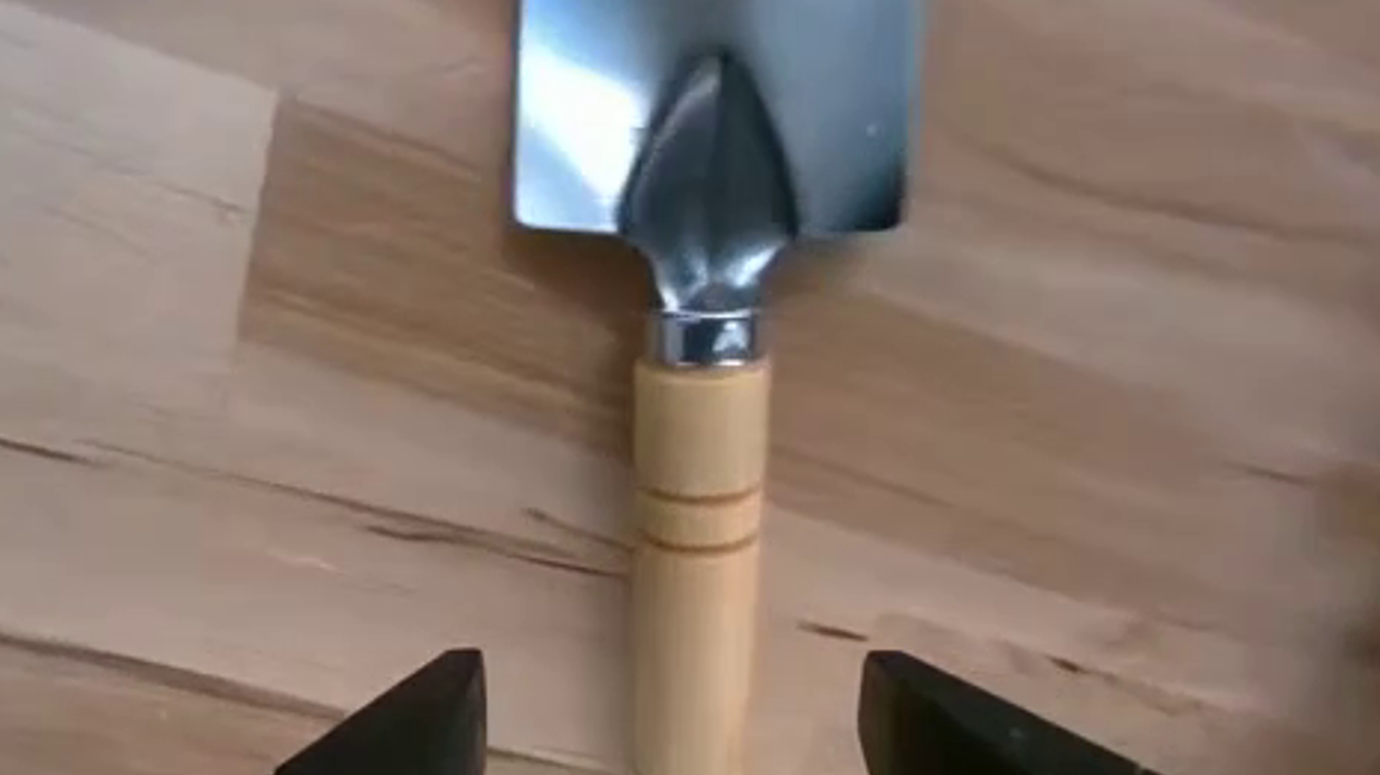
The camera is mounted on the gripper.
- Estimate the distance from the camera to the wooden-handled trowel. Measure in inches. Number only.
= 4.4
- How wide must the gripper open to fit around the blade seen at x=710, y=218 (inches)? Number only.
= 0.8
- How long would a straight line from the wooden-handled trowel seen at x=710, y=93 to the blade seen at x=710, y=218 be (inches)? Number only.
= 0.6
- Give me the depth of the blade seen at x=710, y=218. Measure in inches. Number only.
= 4.6
